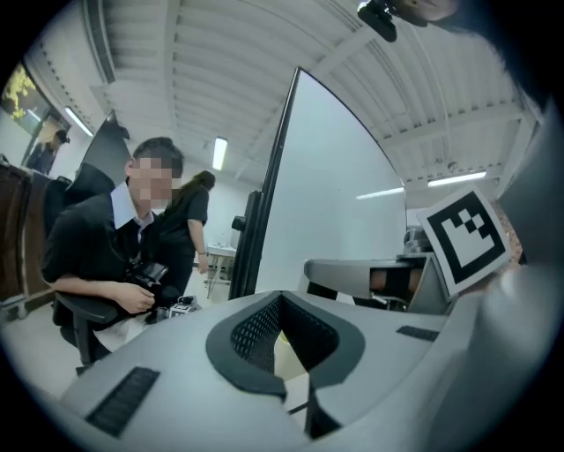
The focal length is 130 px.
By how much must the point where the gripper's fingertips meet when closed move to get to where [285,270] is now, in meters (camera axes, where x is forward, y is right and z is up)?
(0.148, -0.001, -0.038)

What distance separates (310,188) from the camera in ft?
0.992

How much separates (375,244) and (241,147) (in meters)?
3.167

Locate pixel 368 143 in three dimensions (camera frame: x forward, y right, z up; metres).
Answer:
(0.538, 0.433, 0.410)

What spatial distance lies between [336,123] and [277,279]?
540mm

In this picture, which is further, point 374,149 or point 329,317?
point 374,149

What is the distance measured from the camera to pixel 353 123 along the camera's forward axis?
18.94 inches

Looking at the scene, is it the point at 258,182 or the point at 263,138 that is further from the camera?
the point at 258,182

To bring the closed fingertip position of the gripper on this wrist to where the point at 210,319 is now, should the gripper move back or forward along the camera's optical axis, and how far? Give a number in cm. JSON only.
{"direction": "back", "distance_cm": 5.0}

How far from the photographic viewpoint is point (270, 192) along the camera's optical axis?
24.3cm

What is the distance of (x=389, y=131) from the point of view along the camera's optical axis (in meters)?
1.680

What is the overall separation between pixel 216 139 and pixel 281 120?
116.87 inches

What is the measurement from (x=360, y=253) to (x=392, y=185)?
0.626 metres

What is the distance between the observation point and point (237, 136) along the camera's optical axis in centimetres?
238.6

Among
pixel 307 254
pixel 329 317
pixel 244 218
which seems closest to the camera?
pixel 329 317

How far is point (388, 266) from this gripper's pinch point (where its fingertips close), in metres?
0.080

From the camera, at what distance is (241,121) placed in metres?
2.030

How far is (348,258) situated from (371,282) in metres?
0.314

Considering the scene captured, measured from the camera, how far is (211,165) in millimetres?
3292

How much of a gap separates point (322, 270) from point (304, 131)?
0.342 meters

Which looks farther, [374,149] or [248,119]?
[248,119]

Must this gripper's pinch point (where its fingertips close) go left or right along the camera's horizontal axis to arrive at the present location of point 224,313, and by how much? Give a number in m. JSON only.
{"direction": "left", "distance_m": 0.043}

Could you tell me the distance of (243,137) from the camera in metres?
2.404

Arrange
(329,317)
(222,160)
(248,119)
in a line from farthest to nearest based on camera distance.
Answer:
(222,160)
(248,119)
(329,317)

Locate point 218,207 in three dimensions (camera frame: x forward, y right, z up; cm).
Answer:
(317.2, -161.4, 43.4)

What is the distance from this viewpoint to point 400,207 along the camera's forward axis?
0.767 m

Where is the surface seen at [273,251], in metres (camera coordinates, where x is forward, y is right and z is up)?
(0.245, -0.017, -0.049)
